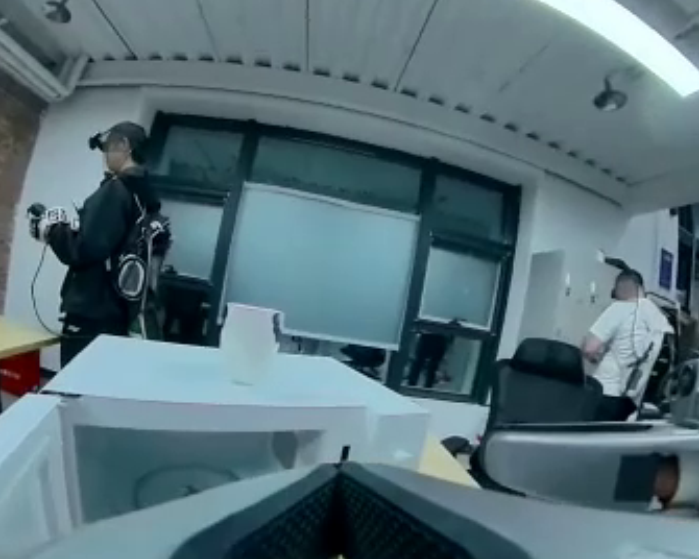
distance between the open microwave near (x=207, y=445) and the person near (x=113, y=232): 1.01 metres
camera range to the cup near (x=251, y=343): 0.35 metres
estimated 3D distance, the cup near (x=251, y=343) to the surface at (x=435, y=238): 2.60 metres
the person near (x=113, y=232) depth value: 1.05 metres
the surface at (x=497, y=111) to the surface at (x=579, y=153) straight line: 0.96 metres
